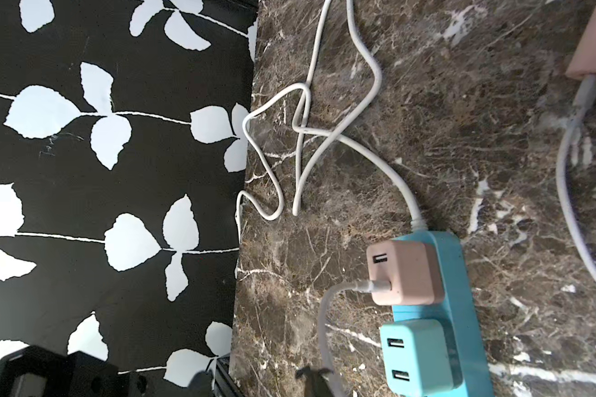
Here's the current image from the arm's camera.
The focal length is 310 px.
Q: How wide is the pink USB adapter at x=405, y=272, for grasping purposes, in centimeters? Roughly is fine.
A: 5 centimeters
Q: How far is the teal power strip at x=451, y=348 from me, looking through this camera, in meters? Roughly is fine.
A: 0.21 meters
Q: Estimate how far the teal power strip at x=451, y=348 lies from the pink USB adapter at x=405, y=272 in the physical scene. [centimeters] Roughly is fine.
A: 6 centimeters
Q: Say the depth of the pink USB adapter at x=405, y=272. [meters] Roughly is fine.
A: 0.20 meters
